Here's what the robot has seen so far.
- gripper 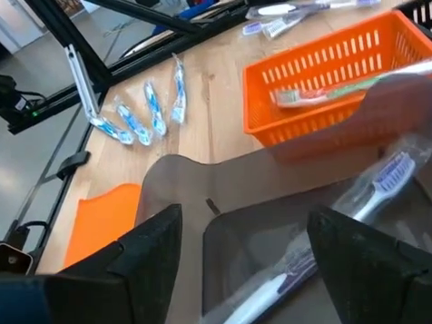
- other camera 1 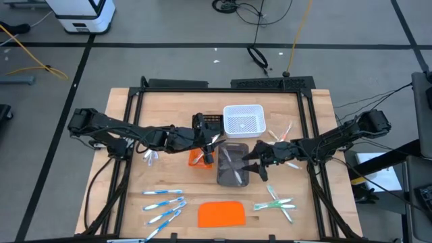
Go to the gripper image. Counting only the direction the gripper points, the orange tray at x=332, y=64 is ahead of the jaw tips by 0.222 m.
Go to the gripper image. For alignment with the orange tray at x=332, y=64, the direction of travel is right.
